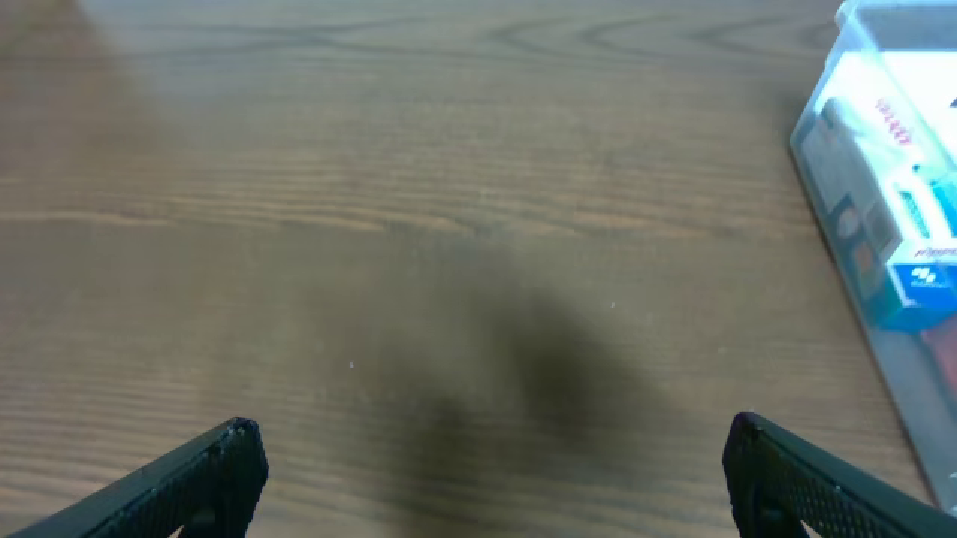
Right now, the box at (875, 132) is 322 mm from the gripper tips.
